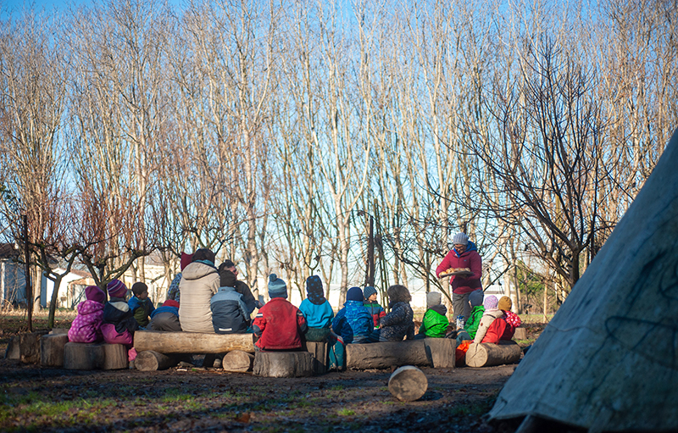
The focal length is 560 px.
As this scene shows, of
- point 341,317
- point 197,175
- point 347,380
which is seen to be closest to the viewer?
point 347,380

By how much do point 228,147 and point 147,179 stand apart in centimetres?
359

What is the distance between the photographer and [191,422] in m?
4.39

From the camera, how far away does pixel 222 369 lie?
26.7ft

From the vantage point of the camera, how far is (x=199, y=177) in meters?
23.0

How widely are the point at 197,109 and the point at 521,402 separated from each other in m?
23.4

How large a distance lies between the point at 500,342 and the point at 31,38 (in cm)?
2716

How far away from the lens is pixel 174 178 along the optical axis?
2361 centimetres

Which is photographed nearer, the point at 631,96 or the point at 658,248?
the point at 658,248

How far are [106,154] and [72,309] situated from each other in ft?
26.3

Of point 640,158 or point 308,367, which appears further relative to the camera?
point 640,158

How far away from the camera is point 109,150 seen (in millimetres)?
26641

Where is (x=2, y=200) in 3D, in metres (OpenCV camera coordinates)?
(-14.12, -0.68, 23.58)

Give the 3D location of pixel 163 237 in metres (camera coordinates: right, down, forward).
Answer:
(-5.72, 0.69, 18.33)

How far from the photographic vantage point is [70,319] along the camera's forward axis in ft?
62.7

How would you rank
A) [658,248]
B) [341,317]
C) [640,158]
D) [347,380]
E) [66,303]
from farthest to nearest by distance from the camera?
[66,303], [640,158], [341,317], [347,380], [658,248]

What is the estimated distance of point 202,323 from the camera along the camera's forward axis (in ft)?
25.7

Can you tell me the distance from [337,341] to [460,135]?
1658 centimetres

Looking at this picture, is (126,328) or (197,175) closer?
(126,328)

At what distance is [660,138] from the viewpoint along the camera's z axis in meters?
19.4

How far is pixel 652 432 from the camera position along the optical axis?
3100 millimetres

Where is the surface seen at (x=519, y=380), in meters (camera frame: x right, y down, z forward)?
(1.32, 1.21, 4.12)

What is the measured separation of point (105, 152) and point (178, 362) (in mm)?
21382
